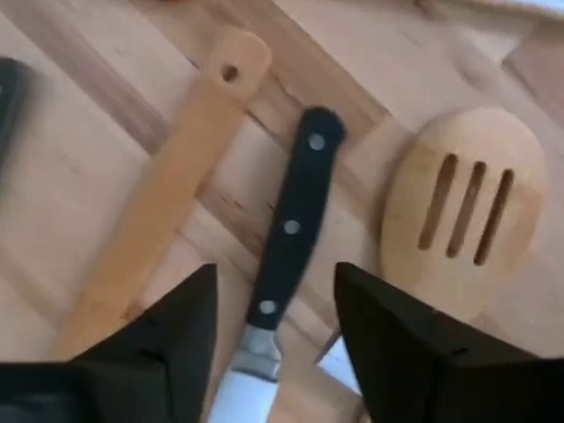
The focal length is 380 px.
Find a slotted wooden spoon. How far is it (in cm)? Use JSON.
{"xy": [463, 206], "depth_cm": 16.0}
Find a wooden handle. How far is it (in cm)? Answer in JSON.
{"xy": [178, 176], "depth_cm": 17.4}
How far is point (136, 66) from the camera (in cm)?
17.6
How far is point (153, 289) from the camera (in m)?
0.186
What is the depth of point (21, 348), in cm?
19.6
